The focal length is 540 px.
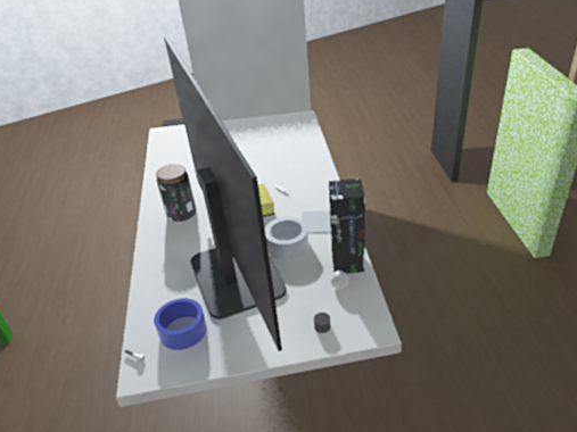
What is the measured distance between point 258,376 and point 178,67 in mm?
628

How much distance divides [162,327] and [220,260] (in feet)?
0.617

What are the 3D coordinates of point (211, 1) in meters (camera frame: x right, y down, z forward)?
(-0.303, -0.853, 2.212)

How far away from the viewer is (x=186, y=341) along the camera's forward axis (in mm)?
1074

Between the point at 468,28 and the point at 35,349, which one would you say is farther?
the point at 468,28

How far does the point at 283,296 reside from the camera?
1170 mm

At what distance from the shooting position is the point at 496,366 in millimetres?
1945

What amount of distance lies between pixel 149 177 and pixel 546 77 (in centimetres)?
157.1

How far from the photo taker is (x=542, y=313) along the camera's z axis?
2.121 m

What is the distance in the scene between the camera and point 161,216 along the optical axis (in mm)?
1438

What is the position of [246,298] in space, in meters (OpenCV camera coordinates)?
(-0.088, 0.177, 1.165)

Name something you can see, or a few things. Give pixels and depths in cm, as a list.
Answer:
- jar [175,192]: 135.2 cm
- box [347,225]: 112.3 cm
- tile [316,221]: 136.5 cm
- monitor [227,213]: 106.0 cm

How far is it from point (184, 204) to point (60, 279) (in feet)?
4.698

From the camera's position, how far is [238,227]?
97.7cm

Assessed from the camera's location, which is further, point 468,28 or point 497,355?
point 468,28

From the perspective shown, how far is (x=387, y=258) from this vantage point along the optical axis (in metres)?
2.464

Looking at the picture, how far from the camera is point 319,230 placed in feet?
4.381
